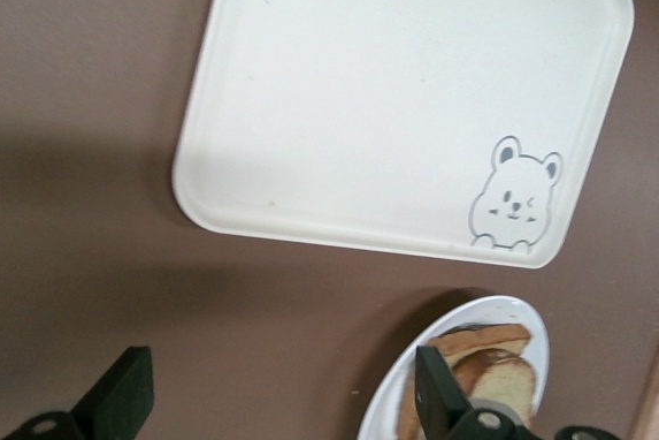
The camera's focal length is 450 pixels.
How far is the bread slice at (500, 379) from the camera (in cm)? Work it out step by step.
Physical size ≈ 4.1 cm
Edges: (490, 400), (513, 353)
Size in the image = √((513 − 490)² + (400 − 353)²) = 52 px
Distance from the camera = focal length × physical size ÷ size in the image = 450 × 4.1 ÷ 52 = 35.5 cm
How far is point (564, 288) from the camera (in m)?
0.48
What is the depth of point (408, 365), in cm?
35.9
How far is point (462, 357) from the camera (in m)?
0.36
